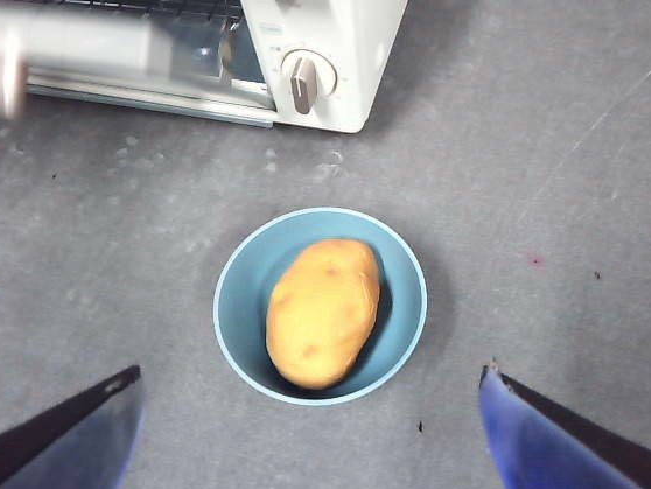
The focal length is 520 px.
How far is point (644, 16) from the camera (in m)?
0.420
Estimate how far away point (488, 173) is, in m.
0.378
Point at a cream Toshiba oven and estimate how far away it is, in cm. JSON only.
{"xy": [263, 63], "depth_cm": 34.1}
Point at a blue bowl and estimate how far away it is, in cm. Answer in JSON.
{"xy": [254, 267], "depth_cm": 32.9}
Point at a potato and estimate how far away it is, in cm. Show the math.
Pixel: (324, 297)
Edge pixels: (287, 378), (356, 240)
Size in pixels = sqrt((356 - 287)**2 + (378 - 240)**2) = 154 px
True size ~ 9.1 cm
Distance from the camera = focal length * true size / size in pixels = 520 * 9.1 / 154 = 30.7 cm
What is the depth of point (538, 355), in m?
0.319
